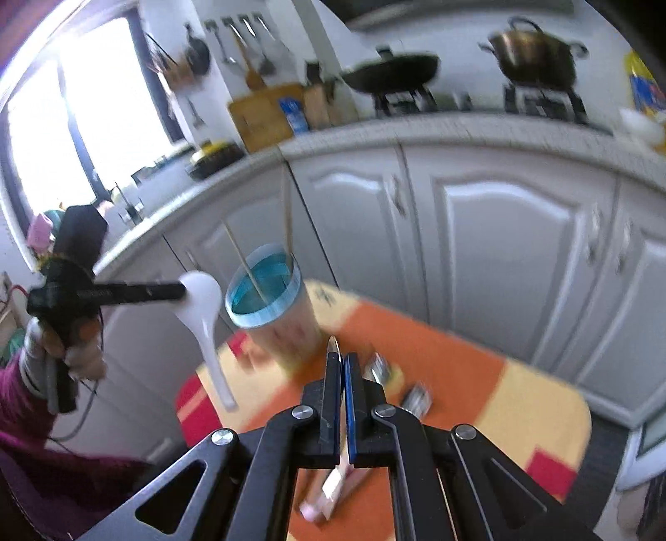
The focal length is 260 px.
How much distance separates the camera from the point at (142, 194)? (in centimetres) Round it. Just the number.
87
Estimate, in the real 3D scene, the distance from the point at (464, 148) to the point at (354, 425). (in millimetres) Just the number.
486
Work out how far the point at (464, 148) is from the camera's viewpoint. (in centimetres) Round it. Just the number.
37
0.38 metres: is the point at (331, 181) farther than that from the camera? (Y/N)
Y
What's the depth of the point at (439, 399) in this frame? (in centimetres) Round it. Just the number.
28
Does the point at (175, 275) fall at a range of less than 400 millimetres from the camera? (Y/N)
N
